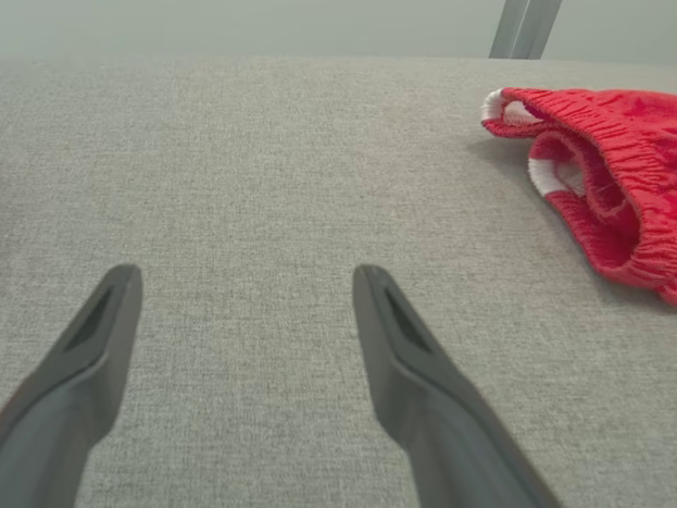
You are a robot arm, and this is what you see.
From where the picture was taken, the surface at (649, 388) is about 20.7 centimetres away.
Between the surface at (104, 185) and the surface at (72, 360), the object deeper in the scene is the surface at (104, 185).
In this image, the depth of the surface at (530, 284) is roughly 23.6 centimetres.
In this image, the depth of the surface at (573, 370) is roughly 20.8 centimetres.
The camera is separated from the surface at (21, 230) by 22.3 centimetres.
